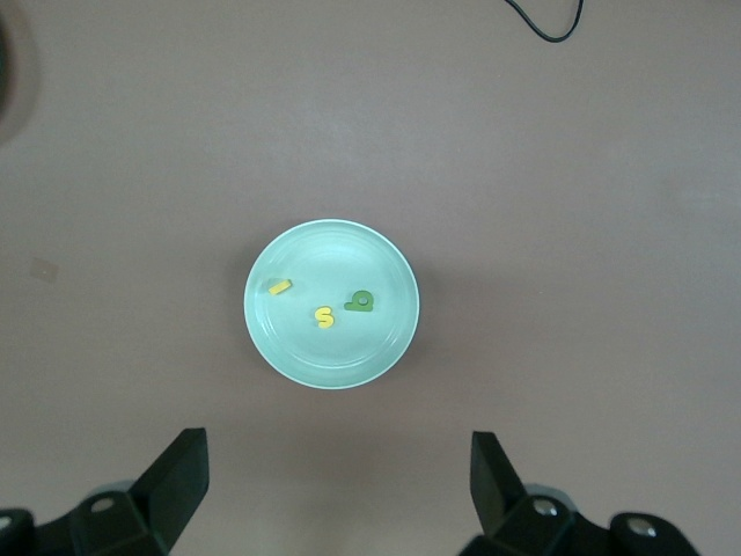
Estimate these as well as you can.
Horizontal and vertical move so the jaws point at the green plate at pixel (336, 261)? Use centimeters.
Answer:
Left by 2.9 centimeters / up by 3.9 centimeters
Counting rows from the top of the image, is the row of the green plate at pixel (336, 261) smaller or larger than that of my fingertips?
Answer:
Smaller
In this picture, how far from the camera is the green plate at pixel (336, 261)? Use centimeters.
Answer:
Approx. 52.2 centimeters
